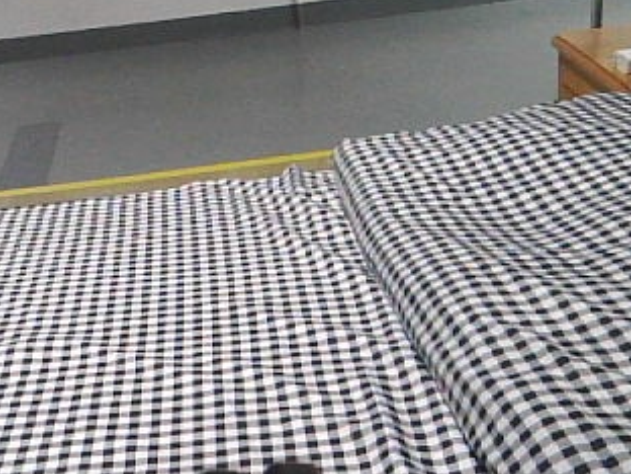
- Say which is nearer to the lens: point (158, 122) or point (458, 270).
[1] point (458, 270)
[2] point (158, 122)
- [1] point (458, 270)
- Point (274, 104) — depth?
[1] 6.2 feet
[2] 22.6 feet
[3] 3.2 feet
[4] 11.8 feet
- [4] 11.8 feet
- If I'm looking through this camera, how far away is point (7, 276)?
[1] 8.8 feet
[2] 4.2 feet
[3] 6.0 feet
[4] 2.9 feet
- [2] 4.2 feet
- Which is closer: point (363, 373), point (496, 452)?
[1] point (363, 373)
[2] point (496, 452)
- [2] point (496, 452)
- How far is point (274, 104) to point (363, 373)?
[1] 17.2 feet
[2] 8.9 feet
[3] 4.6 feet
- [2] 8.9 feet
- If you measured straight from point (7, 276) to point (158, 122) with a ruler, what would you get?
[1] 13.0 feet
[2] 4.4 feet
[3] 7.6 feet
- [3] 7.6 feet
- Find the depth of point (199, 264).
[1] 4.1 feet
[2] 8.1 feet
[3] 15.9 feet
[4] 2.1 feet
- [1] 4.1 feet
